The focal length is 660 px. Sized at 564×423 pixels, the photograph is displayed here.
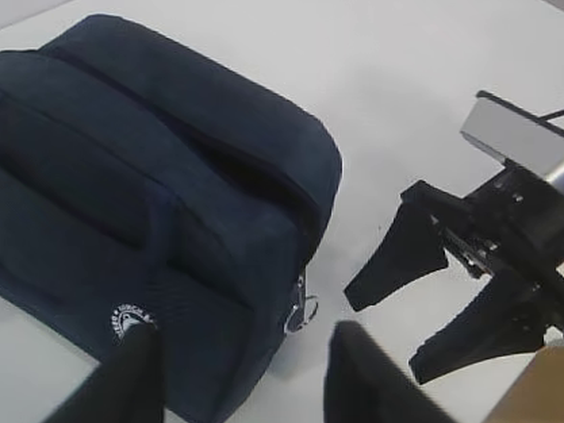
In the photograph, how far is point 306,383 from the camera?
47.5cm

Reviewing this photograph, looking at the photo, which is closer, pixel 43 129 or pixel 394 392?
pixel 394 392

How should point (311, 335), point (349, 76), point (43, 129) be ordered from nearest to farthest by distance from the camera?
point (43, 129) < point (311, 335) < point (349, 76)

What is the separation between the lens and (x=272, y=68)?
2.255ft

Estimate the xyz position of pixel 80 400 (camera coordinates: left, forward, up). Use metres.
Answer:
(0.027, 0.088, -0.025)

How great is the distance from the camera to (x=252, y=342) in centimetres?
36.7

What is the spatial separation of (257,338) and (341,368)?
0.882 feet

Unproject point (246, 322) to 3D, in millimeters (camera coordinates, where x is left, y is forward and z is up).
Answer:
(19, 356, -59)

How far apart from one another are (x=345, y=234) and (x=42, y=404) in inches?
10.65

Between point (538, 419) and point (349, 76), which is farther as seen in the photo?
point (538, 419)

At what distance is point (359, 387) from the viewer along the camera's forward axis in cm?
9.5

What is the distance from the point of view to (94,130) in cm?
33.9

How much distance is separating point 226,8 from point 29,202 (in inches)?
17.04

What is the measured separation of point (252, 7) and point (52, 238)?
449mm

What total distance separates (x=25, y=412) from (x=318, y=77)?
1.403 ft

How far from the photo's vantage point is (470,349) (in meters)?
0.36

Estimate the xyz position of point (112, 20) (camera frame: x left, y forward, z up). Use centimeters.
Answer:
(10.7, 41.4, 12.1)

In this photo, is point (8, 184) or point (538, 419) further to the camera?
point (538, 419)

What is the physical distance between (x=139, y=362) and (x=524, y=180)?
307mm

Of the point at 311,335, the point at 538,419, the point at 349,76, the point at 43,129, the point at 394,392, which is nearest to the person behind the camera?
the point at 394,392

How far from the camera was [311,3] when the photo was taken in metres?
0.77

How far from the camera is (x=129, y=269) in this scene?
0.37m

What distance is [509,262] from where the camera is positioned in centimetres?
35.5
